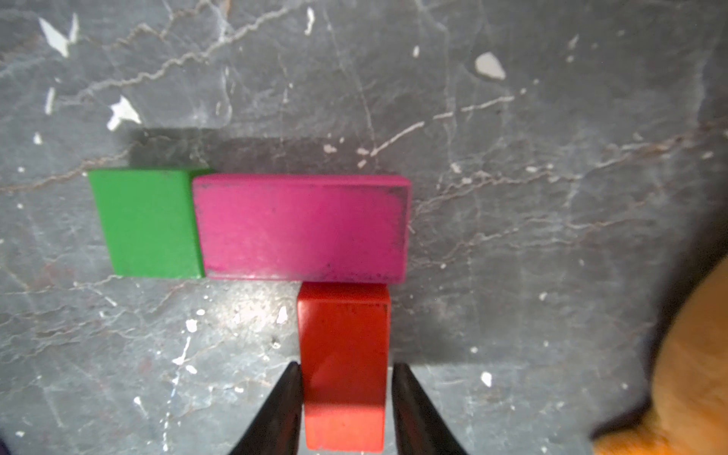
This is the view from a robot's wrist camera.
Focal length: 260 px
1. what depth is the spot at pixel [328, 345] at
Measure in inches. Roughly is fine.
approximately 3 in
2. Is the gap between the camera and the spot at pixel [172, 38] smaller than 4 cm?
no
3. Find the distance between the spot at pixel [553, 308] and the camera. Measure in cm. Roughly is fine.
approximately 9 cm
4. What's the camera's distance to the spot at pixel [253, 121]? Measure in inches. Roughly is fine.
approximately 3 in
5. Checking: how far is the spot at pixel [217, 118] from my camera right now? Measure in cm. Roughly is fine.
approximately 8 cm
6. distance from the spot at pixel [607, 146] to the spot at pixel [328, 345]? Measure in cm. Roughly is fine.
approximately 10 cm
